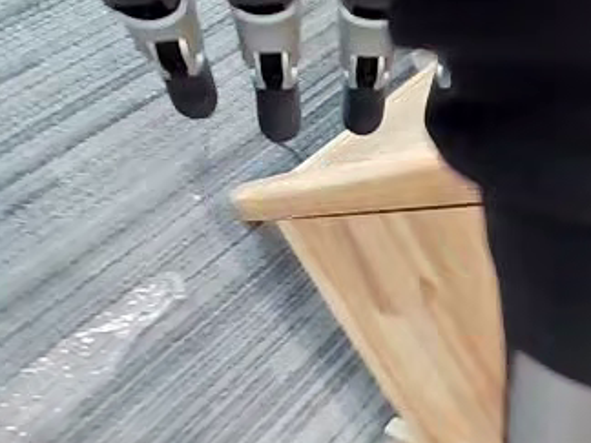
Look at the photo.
Query: Let me know the depth of pixel (433, 414). (in mm) Just the number.
Result: 581
Query: Depth reading at pixel (146, 442)? (in mm) Just the number.
Result: 595
Query: quick q: pixel (90, 389) under 1000 mm from the cam? True or false?
Result: True
Query: How far off is pixel (342, 186) from whoever took this picture? (in mm) Just the number.
Result: 436
